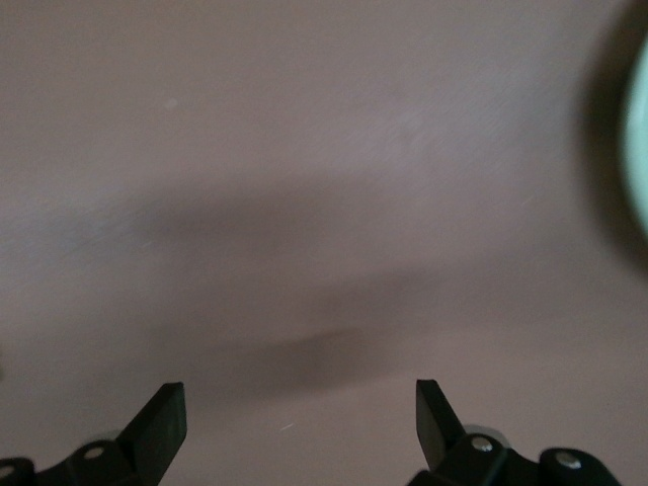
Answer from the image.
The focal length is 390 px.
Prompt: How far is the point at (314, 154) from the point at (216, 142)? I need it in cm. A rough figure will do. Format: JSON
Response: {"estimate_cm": 5}

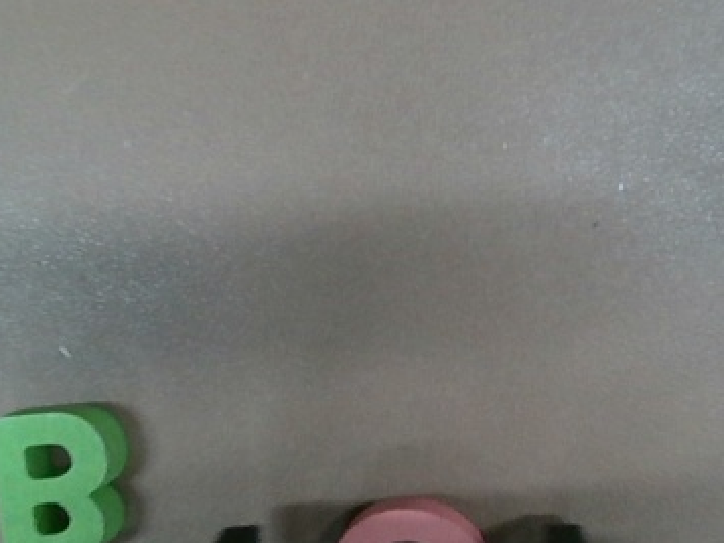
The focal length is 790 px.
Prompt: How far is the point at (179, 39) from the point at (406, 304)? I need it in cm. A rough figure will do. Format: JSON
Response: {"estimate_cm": 7}

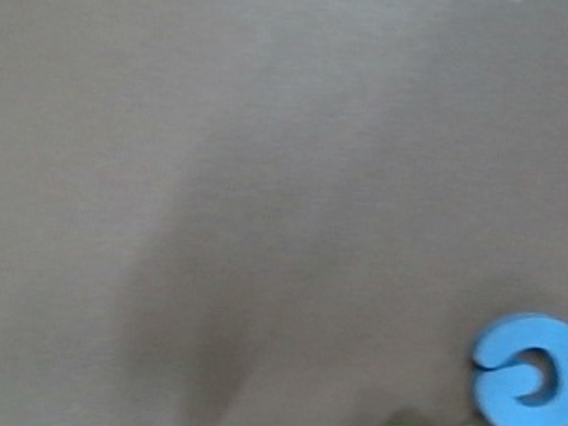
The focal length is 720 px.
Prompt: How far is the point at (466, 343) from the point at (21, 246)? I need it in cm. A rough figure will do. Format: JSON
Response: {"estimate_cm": 12}

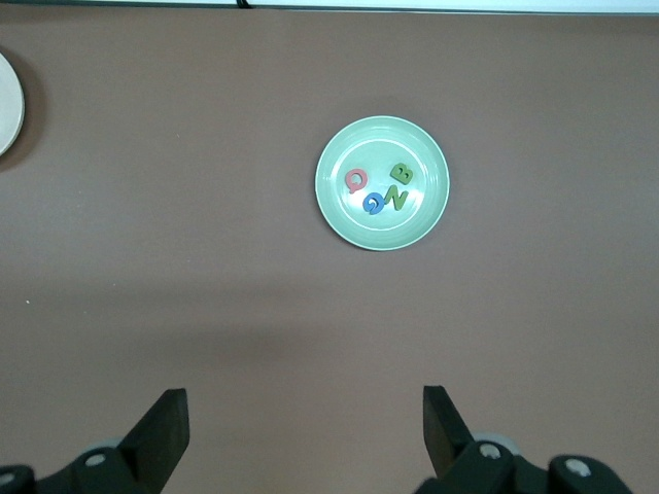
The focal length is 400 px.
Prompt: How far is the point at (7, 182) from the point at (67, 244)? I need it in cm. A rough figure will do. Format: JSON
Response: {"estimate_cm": 13}

